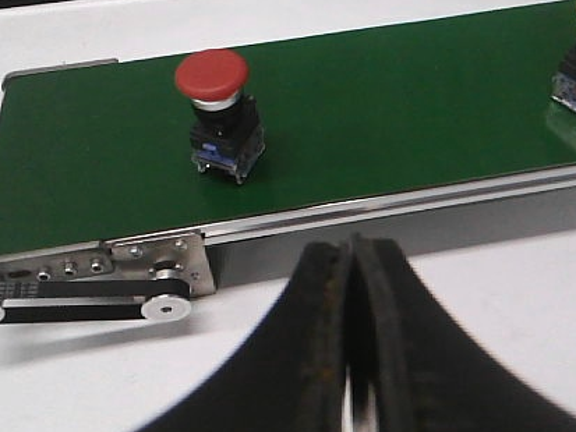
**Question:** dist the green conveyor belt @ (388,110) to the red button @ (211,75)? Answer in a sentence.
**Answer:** It's about 5.1 in.

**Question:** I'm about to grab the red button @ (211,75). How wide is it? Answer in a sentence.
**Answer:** I'd put it at 1.4 in.

